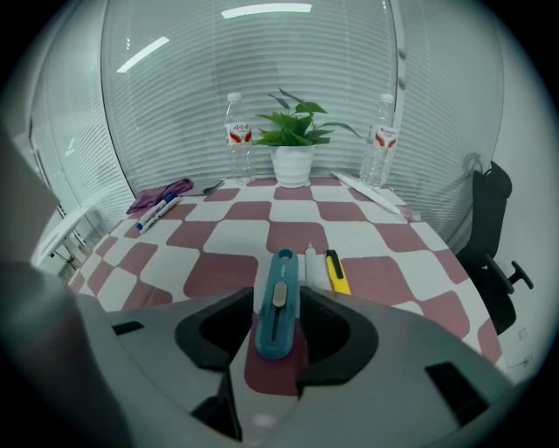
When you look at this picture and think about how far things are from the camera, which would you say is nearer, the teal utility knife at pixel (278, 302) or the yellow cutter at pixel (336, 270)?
the teal utility knife
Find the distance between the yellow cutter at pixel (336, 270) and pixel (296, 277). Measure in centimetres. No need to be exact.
4 cm
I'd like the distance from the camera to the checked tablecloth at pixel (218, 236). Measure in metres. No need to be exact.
0.19 m
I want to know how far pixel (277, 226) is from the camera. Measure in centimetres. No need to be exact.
21 cm
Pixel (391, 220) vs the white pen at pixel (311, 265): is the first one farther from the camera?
yep
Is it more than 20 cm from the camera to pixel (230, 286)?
nope
